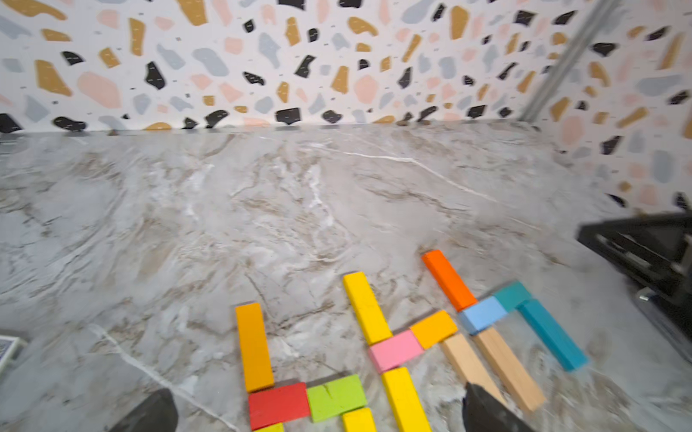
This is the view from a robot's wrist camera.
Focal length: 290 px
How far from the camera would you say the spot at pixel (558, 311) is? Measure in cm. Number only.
46.0

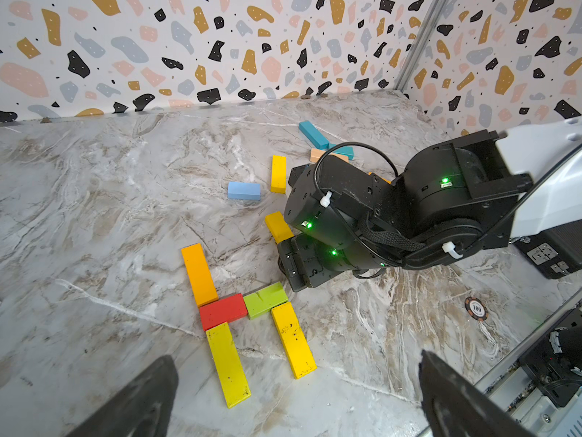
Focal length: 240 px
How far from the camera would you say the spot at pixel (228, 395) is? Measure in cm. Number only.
28.4

